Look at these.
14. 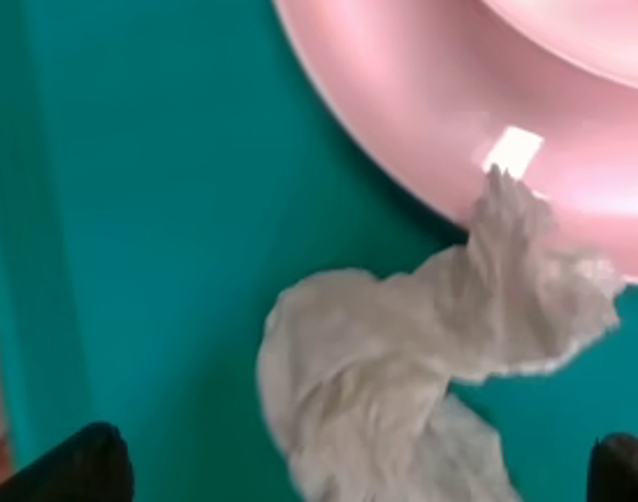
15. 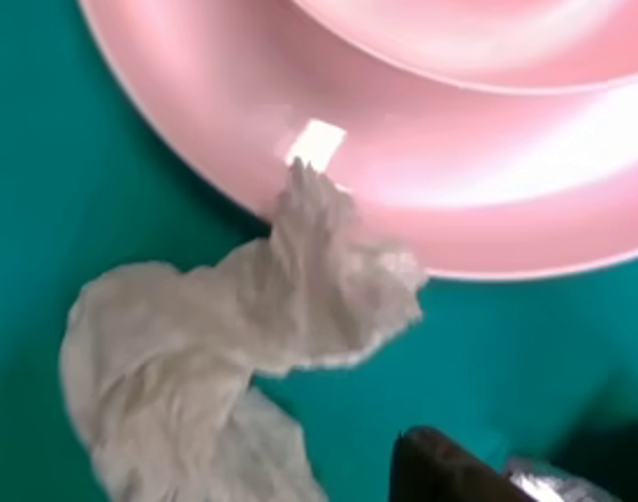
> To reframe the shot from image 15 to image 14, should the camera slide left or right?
left
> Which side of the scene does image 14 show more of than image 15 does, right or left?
left
